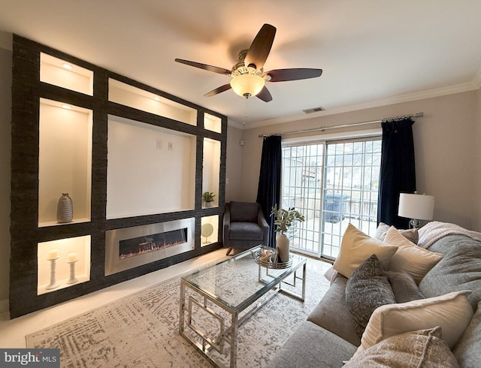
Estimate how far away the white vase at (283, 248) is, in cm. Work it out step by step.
Edges: (283, 234), (282, 262)
Physical size ~ 31.4 cm
Apparent size = sqrt((283 - 282)**2 + (262 - 234)**2) = 28 px
Focal length ~ 200 px
Depth = focal length * physical size / apparent size = 200 * 31.4 / 28 = 224.3 cm
